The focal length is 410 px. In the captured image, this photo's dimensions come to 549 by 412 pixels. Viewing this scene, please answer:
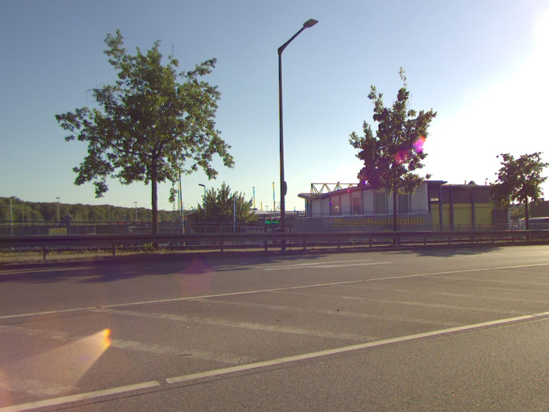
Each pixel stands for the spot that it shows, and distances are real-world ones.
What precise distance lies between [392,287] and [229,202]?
32684 mm

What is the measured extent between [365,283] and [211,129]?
9.47m

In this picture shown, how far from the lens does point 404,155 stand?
2158 cm

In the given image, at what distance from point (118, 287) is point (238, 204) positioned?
31453 mm

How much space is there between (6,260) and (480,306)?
12.1 metres

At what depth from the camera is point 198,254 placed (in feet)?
48.3

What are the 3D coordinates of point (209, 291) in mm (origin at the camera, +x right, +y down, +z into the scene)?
(-1270, 1619, 8075)

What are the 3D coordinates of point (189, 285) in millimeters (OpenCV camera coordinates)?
(-1807, 1621, 8755)

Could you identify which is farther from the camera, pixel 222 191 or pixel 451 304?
pixel 222 191

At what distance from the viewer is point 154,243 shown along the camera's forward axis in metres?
15.1

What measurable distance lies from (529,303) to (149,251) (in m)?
11.3

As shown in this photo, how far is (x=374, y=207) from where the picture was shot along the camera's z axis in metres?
40.1

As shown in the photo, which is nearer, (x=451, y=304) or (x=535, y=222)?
(x=451, y=304)

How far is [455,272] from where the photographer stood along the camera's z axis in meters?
11.3

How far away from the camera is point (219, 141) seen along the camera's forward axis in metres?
16.6

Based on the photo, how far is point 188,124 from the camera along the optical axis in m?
15.5

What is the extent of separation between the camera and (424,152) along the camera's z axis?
19772 millimetres

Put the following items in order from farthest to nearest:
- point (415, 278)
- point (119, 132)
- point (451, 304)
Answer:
1. point (119, 132)
2. point (415, 278)
3. point (451, 304)

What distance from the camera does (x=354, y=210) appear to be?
134 feet

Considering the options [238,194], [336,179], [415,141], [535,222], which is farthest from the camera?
[336,179]

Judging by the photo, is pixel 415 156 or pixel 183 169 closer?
pixel 183 169

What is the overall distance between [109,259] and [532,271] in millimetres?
12783

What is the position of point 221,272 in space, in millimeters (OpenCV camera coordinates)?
(-1370, 1674, 10789)
